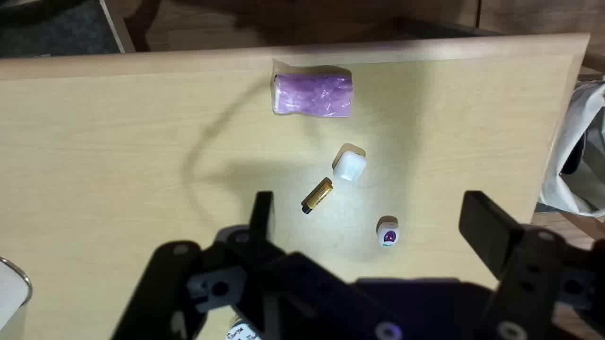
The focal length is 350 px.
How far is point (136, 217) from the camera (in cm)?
62.4
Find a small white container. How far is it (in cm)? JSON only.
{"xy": [388, 234], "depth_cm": 63.4}
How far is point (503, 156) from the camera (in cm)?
57.9
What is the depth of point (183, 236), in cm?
64.5
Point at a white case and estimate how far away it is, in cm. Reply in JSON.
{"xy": [350, 166], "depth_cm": 56.2}
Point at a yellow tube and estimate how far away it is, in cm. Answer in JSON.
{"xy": [318, 196], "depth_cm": 59.5}
